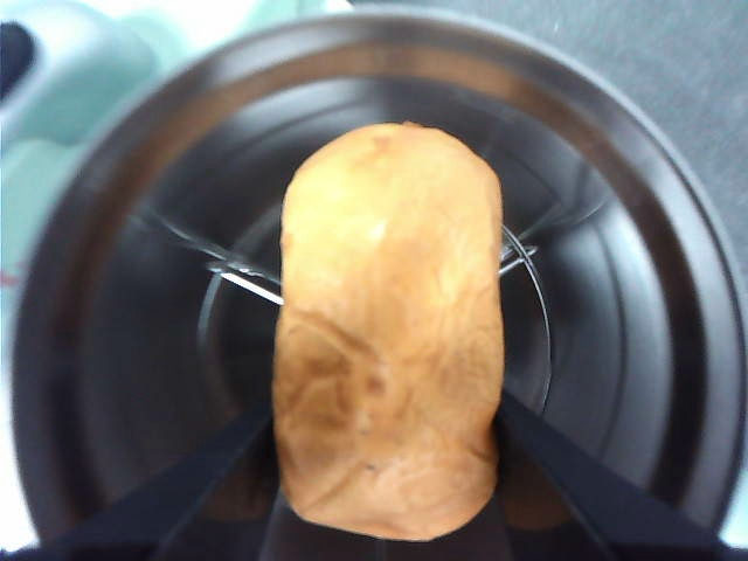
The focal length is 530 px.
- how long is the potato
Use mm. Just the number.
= 80
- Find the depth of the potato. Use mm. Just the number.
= 94
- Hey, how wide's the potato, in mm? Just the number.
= 45
